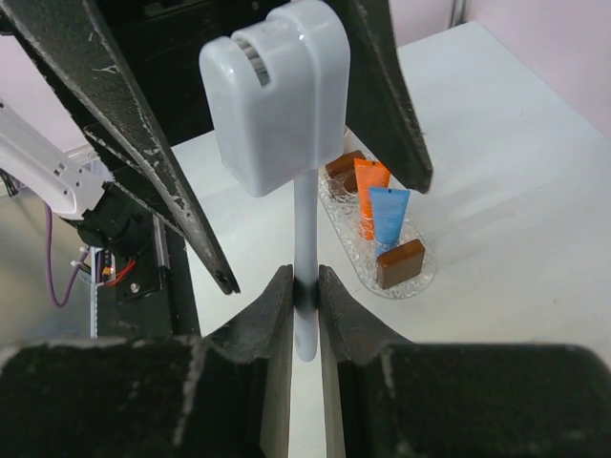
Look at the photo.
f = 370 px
the depth at the spot at pixel <357, 319>?
1: 176 mm 2: 47 mm 3: 342 mm 4: 91 mm
Answer: 4
the depth at the spot at pixel <213, 249>?
1: 111 mm 2: 242 mm
Answer: 1
the depth at the spot at pixel <313, 263>?
1: 58 mm 2: 126 mm 3: 27 mm 4: 275 mm
Answer: 2
the depth at the spot at pixel <125, 224>?
1: 202 mm 2: 556 mm 3: 335 mm
Answer: 2
the depth at the spot at pixel <88, 52>?
1: 61 mm 2: 23 mm 3: 37 mm 4: 99 mm
Answer: 4
the depth at the spot at pixel <220, 188>?
1: 222 mm 2: 681 mm 3: 389 mm
Answer: 2
Work out how far the spot at pixel <523, 157> is from the camera's viewpoint.
1: 1255 mm 2: 2630 mm 3: 598 mm 4: 5514 mm
Answer: 3
How far does the spot at pixel <213, 249> sit from the spot at pixel <357, 319>?
1: 495 mm 2: 227 mm 3: 48 mm 4: 104 mm
Answer: 3
